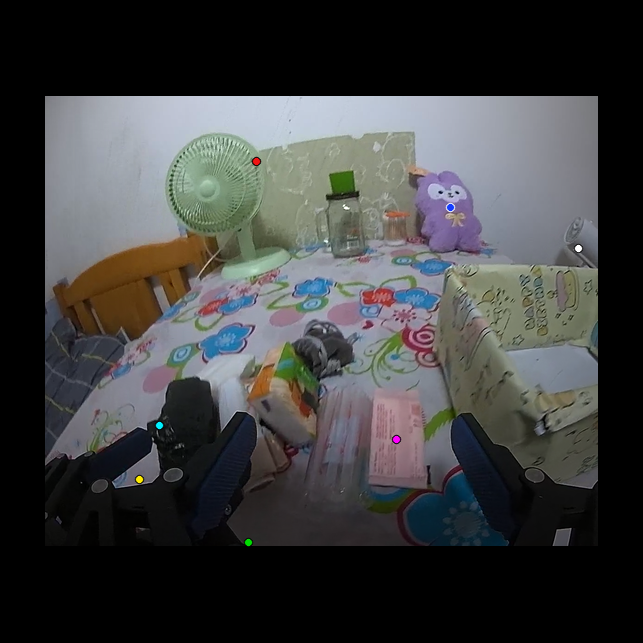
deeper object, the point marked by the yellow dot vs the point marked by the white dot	The point marked by the white dot
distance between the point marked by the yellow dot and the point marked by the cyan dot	8.5 cm
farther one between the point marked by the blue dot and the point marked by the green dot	The point marked by the blue dot
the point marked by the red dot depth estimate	47.7 cm
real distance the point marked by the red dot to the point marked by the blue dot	41.0 cm
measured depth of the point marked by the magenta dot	18.5 cm
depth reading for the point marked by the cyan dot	17.4 cm
